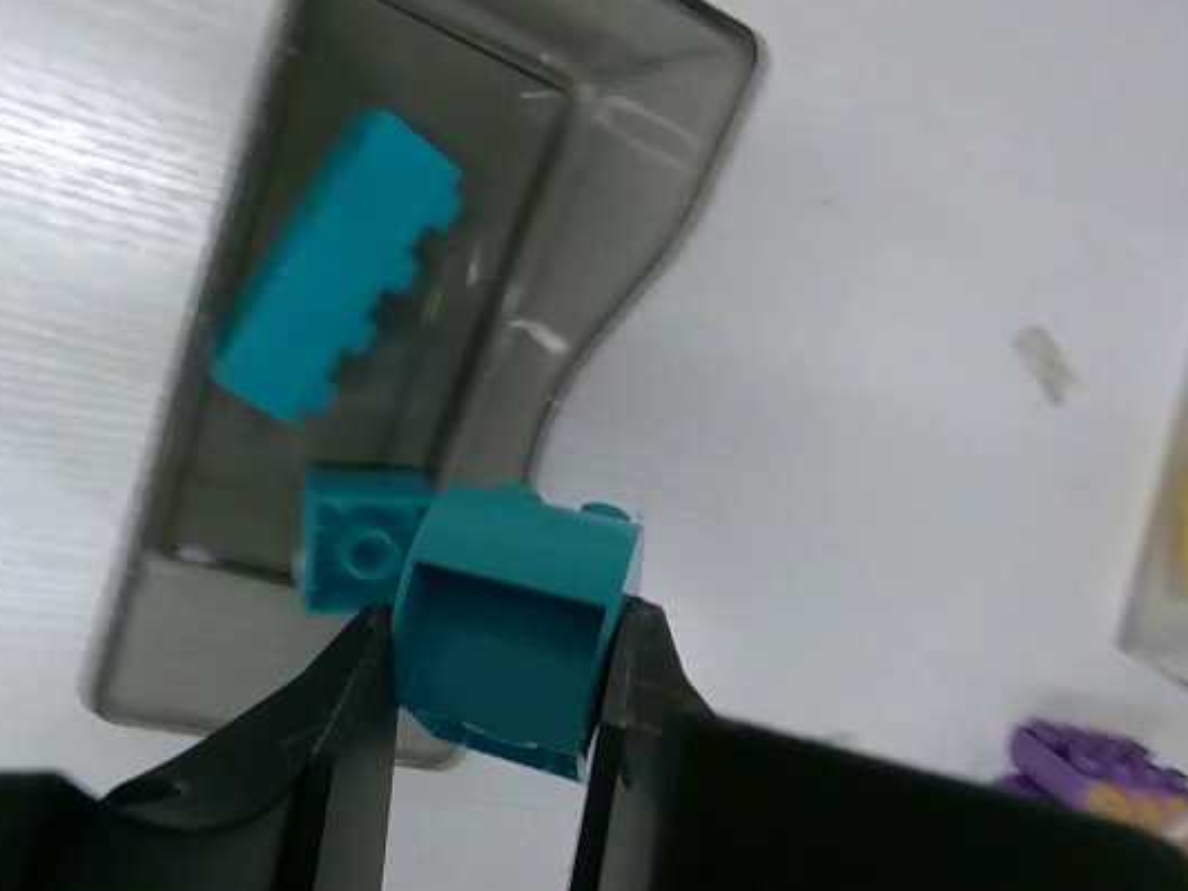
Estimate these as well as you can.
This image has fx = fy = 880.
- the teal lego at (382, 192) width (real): 23mm
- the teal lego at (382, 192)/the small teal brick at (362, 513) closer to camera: the teal lego
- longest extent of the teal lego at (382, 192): 64mm
